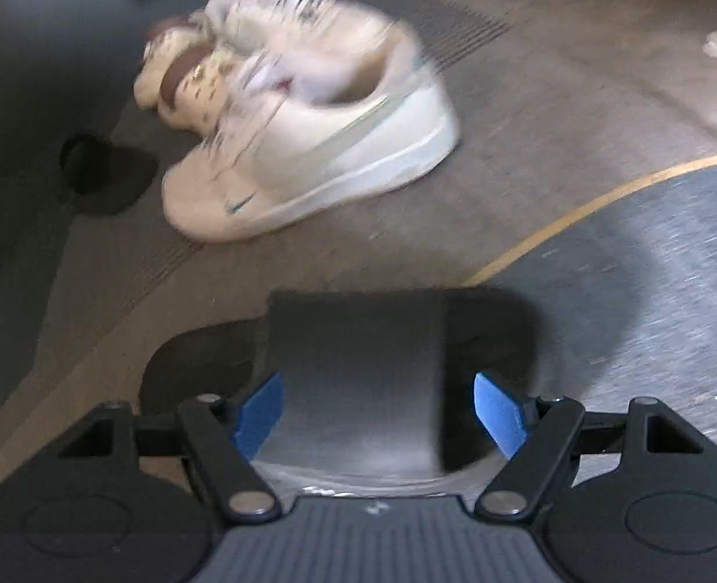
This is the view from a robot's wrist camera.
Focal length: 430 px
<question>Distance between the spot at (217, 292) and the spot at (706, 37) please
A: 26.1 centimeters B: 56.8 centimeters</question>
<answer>B</answer>
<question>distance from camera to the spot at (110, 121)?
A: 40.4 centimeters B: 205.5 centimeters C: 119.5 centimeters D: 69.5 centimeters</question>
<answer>D</answer>
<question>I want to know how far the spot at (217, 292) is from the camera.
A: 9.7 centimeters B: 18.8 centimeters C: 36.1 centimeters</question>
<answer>C</answer>
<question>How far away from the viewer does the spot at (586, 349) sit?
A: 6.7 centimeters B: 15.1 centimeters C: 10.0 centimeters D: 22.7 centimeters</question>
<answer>D</answer>
